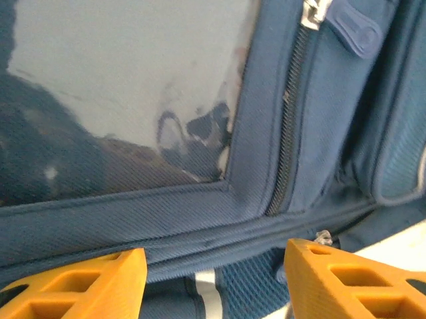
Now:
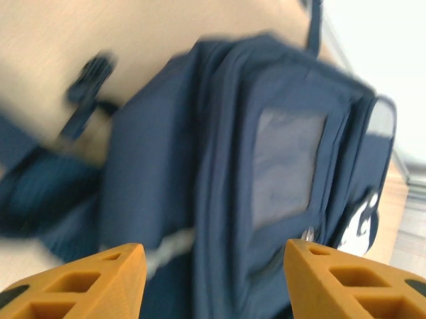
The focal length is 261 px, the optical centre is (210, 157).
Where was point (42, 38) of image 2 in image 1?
out of view
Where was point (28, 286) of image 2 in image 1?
on the gripper
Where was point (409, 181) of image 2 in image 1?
out of view
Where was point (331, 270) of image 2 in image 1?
on the gripper
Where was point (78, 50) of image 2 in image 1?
out of view
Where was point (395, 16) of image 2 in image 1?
out of view
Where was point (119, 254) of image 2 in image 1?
on the gripper
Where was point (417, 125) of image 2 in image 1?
out of view
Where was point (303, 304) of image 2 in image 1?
on the gripper
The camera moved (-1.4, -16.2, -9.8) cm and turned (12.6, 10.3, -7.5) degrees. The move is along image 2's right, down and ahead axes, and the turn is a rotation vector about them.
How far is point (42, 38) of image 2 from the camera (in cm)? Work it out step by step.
In image 1: out of view, so can't triangulate
Depth by eye ≈ 14.9 cm
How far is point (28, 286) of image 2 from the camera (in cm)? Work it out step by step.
In image 1: it moves with the camera, so can't triangulate
Depth by eye ≈ 6.5 cm
